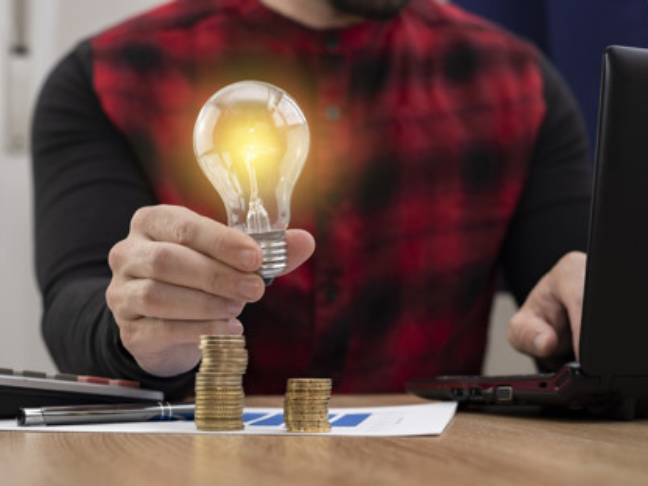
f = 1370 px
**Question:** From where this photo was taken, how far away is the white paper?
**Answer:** 699 mm

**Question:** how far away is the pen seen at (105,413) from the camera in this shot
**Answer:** 677 mm

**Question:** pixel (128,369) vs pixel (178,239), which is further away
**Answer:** pixel (128,369)

